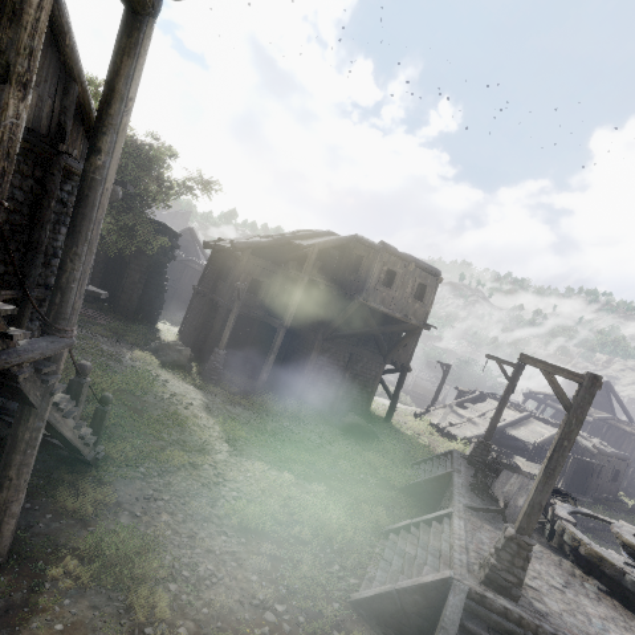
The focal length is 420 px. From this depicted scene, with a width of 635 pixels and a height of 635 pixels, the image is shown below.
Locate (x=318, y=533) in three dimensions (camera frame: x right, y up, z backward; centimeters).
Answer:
(2, -577, -1095)

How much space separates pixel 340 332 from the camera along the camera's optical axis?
23.2 m

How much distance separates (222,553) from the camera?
342 inches

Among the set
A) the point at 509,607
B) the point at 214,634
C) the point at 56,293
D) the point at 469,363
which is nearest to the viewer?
the point at 56,293

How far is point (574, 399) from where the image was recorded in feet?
28.2

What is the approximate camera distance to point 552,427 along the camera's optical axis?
1149 inches

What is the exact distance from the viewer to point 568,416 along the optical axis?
28.1ft

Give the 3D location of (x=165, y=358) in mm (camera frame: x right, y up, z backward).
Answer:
(-7207, -2006, -19689)

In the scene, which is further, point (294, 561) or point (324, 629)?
point (294, 561)

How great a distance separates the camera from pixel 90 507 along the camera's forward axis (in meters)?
8.55

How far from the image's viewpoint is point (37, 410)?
624 cm

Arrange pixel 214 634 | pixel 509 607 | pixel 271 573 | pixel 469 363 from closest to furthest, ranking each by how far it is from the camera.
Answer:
pixel 214 634 < pixel 509 607 < pixel 271 573 < pixel 469 363

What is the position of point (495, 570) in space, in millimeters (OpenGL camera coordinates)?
(3628, -5215, -8528)

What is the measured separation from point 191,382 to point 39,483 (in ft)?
33.3

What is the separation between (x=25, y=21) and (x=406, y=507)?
15.7m

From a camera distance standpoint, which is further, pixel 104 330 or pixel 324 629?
pixel 104 330

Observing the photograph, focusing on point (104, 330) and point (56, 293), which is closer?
point (56, 293)

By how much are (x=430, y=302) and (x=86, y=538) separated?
19.9 metres

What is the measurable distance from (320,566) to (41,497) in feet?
19.9

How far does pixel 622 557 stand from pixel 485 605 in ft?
23.0

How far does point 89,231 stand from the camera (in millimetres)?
6157

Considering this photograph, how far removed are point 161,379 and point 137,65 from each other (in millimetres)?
13332

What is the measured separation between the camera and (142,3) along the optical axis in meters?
5.69
